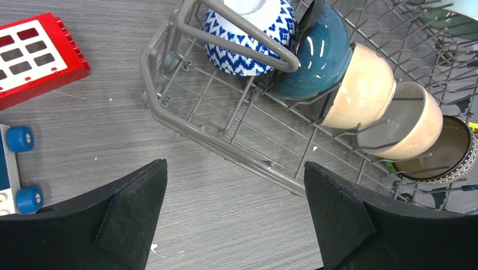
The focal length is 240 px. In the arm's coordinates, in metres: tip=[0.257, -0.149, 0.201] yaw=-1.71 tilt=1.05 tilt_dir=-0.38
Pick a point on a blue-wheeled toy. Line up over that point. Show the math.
Blue-wheeled toy: pixel (14, 169)
Spot straight below the gripper: (182, 166)
Error right in the image ~ -0.171 m
Error up in the image ~ -0.002 m
Image right, in the arm's axes = (cos(yaw), sin(yaw)) = (cos(-1.71), sin(-1.71)) = (-0.139, -0.990)
Image up, in the arm's axes = (-sin(yaw), cos(yaw)) = (0.990, -0.139)
Move = error right * image right + error up * image up = -0.171 * (-0.139, -0.990) + (-0.002) * (0.990, -0.139) = (0.022, 0.170) m
Goal = tip + move = (0.257, -0.149) + (0.022, 0.170) = (0.279, 0.021) m
Length of the move = sqrt(0.022**2 + 0.170**2) = 0.171 m
Already lined up (within 0.02 m)? 0.171 >= 0.02, so no
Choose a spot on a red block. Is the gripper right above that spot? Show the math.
Red block: pixel (33, 55)
Spot straight below the gripper: (182, 166)
Error right in the image ~ -0.158 m
Error up in the image ~ 0.111 m
Image right, in the arm's axes = (cos(yaw), sin(yaw)) = (cos(-1.71), sin(-1.71)) = (-0.139, -0.990)
Image up, in the arm's axes = (-sin(yaw), cos(yaw)) = (0.990, -0.139)
Move = error right * image right + error up * image up = -0.158 * (-0.139, -0.990) + 0.111 * (0.990, -0.139) = (0.132, 0.141) m
Goal = tip + move = (0.257, -0.149) + (0.132, 0.141) = (0.389, -0.008) m
Length of the move = sqrt(0.132**2 + 0.141**2) = 0.193 m
Lined up (within 0.02 m)? 0.193 >= 0.02, so no
